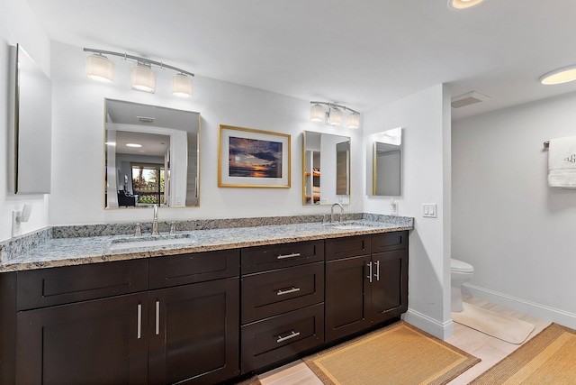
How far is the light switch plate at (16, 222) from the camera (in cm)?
131.6
